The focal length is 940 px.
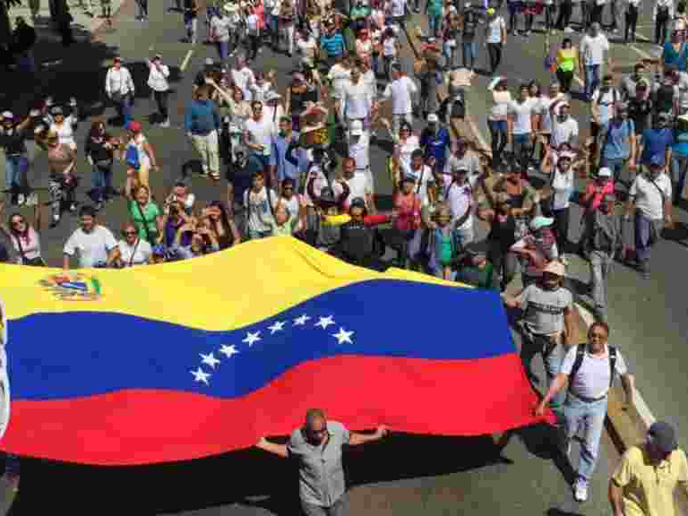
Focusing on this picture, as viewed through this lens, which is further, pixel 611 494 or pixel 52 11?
pixel 52 11

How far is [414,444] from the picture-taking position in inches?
389

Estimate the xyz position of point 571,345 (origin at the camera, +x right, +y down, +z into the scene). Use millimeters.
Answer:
(2359, 904, 9804)

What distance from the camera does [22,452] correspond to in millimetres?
7725

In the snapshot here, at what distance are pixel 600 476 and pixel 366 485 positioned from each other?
2.35 m

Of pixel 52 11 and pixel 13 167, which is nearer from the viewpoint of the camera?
pixel 13 167

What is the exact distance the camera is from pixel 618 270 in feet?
45.9

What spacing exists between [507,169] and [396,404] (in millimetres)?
9643

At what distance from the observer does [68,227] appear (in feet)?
52.2

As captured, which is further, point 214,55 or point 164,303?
point 214,55

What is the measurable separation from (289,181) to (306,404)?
17.8ft

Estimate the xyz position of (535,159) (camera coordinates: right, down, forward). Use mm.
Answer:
(3672, -1885, 18175)

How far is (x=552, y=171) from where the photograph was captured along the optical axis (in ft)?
45.7

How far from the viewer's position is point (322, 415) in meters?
7.55

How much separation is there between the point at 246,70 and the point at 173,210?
7353 mm

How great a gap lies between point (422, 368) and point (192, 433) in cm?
228

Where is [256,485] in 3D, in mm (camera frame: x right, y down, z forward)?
(-868, 2264, 9325)

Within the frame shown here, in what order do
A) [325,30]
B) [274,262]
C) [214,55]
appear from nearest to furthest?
[274,262]
[325,30]
[214,55]

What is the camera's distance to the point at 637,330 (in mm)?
12293

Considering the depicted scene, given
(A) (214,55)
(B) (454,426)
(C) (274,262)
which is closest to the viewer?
(B) (454,426)

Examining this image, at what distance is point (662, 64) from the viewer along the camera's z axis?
2203cm

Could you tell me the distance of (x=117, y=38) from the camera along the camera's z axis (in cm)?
3309

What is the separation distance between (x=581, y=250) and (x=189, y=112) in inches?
283
